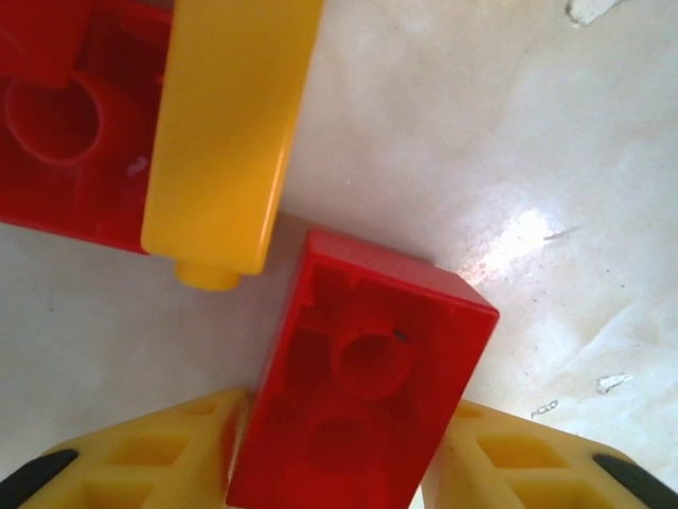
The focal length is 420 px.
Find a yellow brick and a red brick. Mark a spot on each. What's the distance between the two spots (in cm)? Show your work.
Yellow brick: pixel (228, 127), depth ≈ 4.8 cm
Red brick: pixel (360, 371), depth ≈ 6.7 cm
Difference across the image ≈ 3.7 cm
Depth difference = 6.7 − 4.8 = 1.9 cm
Straight-line distance = √(difference across the image² + depth difference²) = √(3.7² + 1.9²) = 4.2 cm
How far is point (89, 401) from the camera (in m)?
0.09
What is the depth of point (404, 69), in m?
0.08
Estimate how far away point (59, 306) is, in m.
0.09
